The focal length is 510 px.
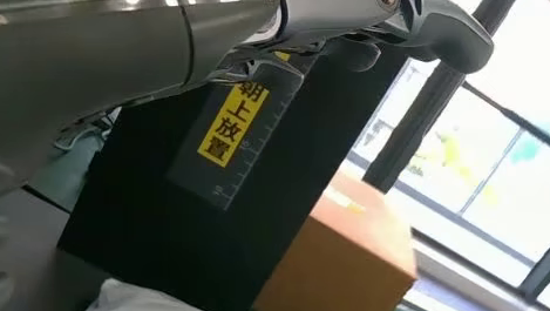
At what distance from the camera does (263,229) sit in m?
0.39

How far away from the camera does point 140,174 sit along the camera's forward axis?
39.7 cm

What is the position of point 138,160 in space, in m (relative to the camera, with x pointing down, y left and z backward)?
(0.004, 0.098, -0.394)

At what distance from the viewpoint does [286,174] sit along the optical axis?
37.7 cm

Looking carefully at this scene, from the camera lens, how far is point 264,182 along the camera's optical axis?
1.251ft

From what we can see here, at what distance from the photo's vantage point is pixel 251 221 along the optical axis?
392mm

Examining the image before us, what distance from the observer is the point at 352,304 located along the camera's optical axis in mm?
495

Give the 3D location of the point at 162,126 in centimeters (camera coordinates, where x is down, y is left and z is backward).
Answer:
(-2.0, 7.8, -38.4)

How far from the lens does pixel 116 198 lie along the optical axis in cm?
40.5

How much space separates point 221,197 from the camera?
0.39 m

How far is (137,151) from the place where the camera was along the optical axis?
0.39 meters

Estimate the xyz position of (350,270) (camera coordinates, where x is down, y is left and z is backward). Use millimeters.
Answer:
(115, -75, -494)
